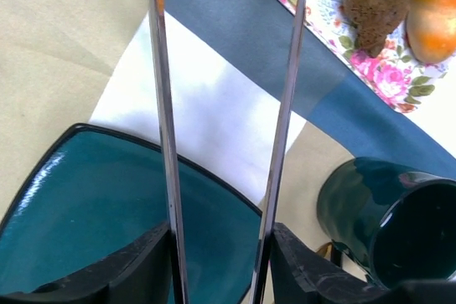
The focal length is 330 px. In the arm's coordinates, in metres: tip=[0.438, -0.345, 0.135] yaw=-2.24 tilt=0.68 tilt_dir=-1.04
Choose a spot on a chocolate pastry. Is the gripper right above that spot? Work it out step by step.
Chocolate pastry: pixel (376, 11)
Going straight down, the gripper lands at: (189, 182)
Error right in the image ≈ 0.127 m
Error up in the image ≈ 0.116 m
Image right, in the arm's axes = (cos(yaw), sin(yaw)) = (cos(-2.24), sin(-2.24)) = (-0.620, -0.784)
Image up, in the arm's axes = (-sin(yaw), cos(yaw)) = (0.784, -0.620)
Move = error right × image right + error up × image up = 0.127 × (-0.620, -0.784) + 0.116 × (0.784, -0.620) = (0.012, -0.171) m
New position = tip + move = (0.438, -0.345) + (0.012, -0.171) = (0.450, -0.516) m
Length of the move = √(0.012² + (-0.171)²) = 0.171 m
Lined up (within 0.02 m)? 0.171 ≥ 0.02, so no
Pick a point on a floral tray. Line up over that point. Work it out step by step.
Floral tray: pixel (401, 79)
Going straight down, the gripper lands at: (189, 182)
Error right in the image ≈ 0.183 m
Error up in the image ≈ 0.076 m
Image right, in the arm's axes = (cos(yaw), sin(yaw)) = (cos(-2.24), sin(-2.24)) = (-0.620, -0.784)
Image up, in the arm's axes = (-sin(yaw), cos(yaw)) = (0.784, -0.620)
Move = error right × image right + error up × image up = 0.183 × (-0.620, -0.784) + 0.076 × (0.784, -0.620) = (-0.054, -0.191) m
New position = tip + move = (0.438, -0.345) + (-0.054, -0.191) = (0.384, -0.536) m
Length of the move = √((-0.054)² + (-0.191)²) = 0.198 m
Lined up before the move (within 0.02 m)? 0.198 ≥ 0.02, so no
